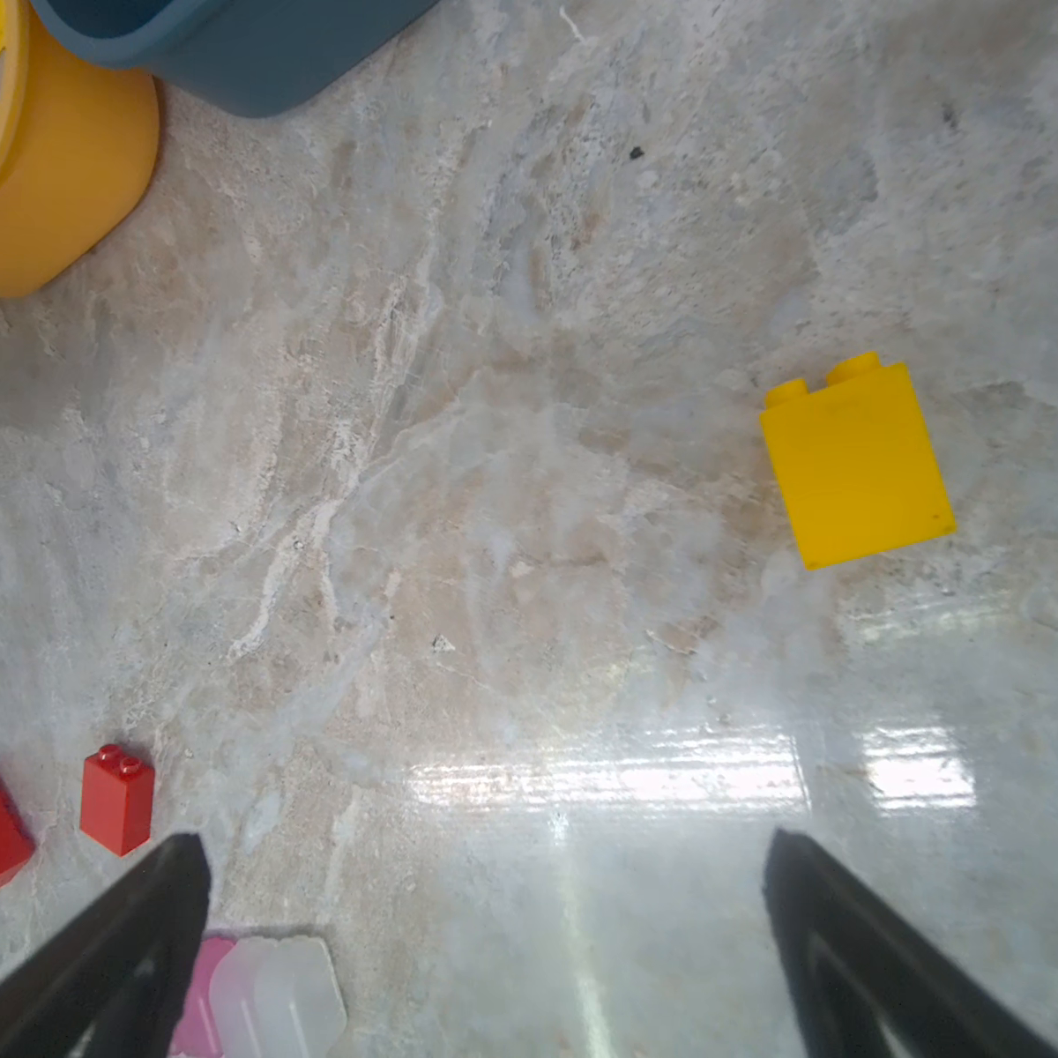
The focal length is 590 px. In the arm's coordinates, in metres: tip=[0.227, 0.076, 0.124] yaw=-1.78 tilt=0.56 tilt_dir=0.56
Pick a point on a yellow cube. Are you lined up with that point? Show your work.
Yellow cube: pixel (845, 435)
Spot straight below the gripper: (618, 665)
Gap right in the image ~ 0.059 m
Gap up in the image ~ 0.068 m
Image right, in the arm's axes = (cos(yaw), sin(yaw)) = (cos(-1.78), sin(-1.78)) = (-0.208, -0.978)
Image up, in the arm's axes = (-sin(yaw), cos(yaw)) = (0.978, -0.208)
Move = gap right * image right + gap up * image up = 0.059 * (-0.208, -0.978) + 0.068 * (0.978, -0.208) = (0.054, -0.072) m
Target = tip + move = (0.227, 0.076) + (0.054, -0.072) = (0.281, 0.004) m
Distance to move = sqrt(0.054**2 + (-0.072)**2) = 0.090 m
Lined up (within 0.02 m)? 0.090 >= 0.02, so no
